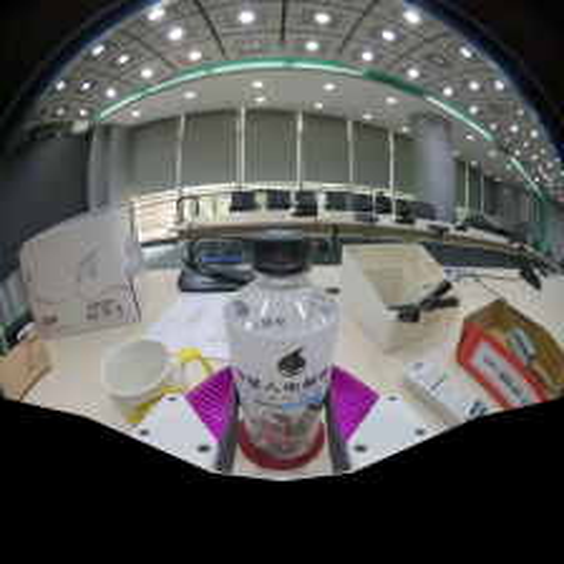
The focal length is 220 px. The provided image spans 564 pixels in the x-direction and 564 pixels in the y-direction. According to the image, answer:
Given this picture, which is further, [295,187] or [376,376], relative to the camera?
[295,187]

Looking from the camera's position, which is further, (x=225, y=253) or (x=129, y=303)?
(x=225, y=253)

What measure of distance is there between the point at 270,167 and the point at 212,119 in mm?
1831

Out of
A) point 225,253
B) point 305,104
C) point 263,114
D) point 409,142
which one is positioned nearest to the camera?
point 225,253

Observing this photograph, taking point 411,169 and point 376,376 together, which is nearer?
point 376,376

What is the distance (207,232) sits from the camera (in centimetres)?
157.9

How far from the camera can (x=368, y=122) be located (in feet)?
13.64

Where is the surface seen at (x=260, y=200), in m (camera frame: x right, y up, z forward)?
(-0.492, 1.741, 4.520)

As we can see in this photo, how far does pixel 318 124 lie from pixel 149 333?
5.56 m

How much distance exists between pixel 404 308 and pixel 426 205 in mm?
3371

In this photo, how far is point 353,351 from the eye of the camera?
0.30 meters

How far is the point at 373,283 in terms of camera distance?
0.36 metres

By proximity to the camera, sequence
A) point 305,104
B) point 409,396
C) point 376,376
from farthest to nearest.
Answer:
1. point 305,104
2. point 376,376
3. point 409,396

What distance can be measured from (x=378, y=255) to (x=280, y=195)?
4113 mm

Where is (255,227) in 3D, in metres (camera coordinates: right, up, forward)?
(-0.205, 0.390, 1.583)

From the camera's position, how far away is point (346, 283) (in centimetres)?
38.8

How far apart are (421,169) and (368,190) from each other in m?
1.87

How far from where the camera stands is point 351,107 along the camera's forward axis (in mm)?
3411

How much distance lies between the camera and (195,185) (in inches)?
167.52

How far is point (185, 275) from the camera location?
20.23 inches

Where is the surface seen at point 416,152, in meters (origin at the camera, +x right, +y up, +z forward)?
(2.703, 2.604, 3.237)

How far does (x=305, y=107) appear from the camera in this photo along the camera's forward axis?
3.71m

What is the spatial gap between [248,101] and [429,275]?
4879 mm
